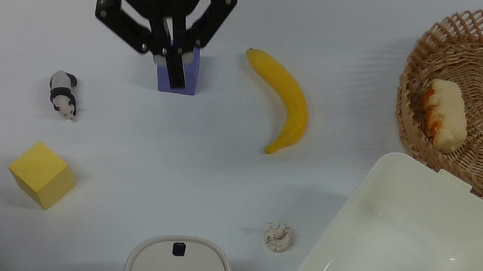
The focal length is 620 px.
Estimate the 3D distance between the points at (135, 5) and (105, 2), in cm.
2.8
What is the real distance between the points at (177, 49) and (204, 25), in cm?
3.5
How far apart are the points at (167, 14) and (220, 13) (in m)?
0.046
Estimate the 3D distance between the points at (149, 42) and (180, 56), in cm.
3.2
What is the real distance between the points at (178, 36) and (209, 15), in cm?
3.4
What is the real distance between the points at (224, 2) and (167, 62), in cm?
8.0
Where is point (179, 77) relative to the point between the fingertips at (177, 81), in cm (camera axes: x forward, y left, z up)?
-1.6, -0.3, 0.0
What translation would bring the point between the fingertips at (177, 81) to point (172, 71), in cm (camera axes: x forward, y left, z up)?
-2.1, 0.3, 0.5
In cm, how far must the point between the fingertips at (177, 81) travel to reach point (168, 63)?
3.1
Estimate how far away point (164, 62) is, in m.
0.585
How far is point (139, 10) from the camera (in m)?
0.541
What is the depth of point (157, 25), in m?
0.545
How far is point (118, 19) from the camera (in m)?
0.545
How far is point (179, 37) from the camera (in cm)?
56.0
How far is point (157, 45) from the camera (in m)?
0.566
